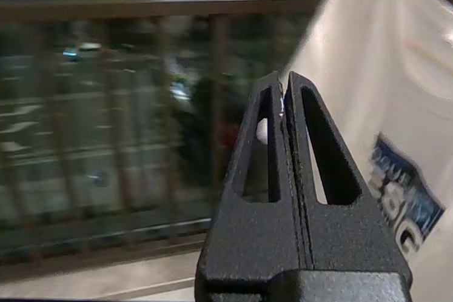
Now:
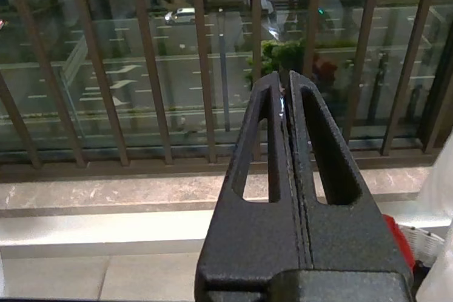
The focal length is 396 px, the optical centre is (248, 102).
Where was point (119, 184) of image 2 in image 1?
[32, 286]
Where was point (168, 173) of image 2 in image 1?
[85, 267]
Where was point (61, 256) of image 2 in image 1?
out of view
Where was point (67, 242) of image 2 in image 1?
out of view
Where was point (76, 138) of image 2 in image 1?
out of view
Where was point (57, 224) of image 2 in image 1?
out of view
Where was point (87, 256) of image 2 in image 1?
out of view
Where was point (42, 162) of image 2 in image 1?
out of view
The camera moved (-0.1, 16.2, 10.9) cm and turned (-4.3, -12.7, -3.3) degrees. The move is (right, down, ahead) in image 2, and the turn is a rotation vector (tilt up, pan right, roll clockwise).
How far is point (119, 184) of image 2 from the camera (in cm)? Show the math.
Match in image 1: (32, 286)
Lens distortion: small
With the camera's turn undone = (32, 286) rotated by (4.3, 12.7, 3.3) degrees = (131, 228)
Disparity in y = 228 - 184 = 44 px
Pixels from centre = 228 - 102 = 126 px
Depth = (focal length × move down - pixels from centre × move ahead) / disparity = (396 × 16.2 - 126 × 10.9) / 44 = (6415.2 - 1373.4) / 44 = 5041.8 / 44 = 114.6 cm
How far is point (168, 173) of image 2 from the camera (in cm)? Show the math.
Match in image 1: (85, 267)
Lens distortion: small
With the camera's turn undone = (85, 267) rotated by (4.3, 12.7, 3.3) degrees = (176, 218)
Disparity in y = 218 - 173 = 45 px
Pixels from centre = 218 - 102 = 116 px
Depth = (focal length × move down - pixels from centre × move ahead) / disparity = (396 × 16.2 - 116 × 10.9) / 45 = (6415.2 - 1264.4) / 45 = 5150.8 / 45 = 114.5 cm
